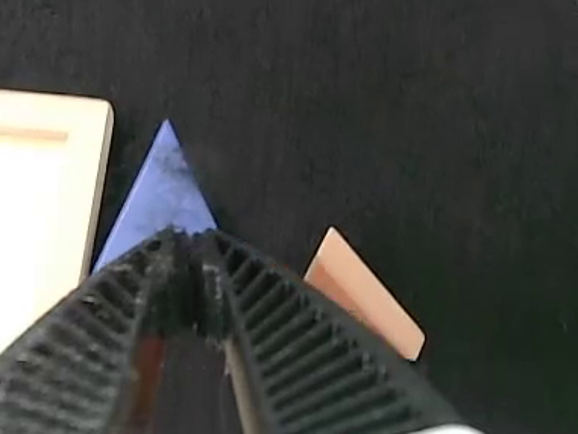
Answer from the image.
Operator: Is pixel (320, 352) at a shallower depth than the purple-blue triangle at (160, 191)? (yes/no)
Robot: Yes
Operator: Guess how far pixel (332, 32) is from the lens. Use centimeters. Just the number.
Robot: 21
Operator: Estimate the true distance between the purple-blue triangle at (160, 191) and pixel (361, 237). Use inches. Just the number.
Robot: 2
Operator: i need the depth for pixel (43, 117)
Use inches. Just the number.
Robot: 7
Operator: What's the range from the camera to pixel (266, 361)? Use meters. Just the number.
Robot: 0.10
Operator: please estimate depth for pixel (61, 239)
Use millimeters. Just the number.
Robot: 180
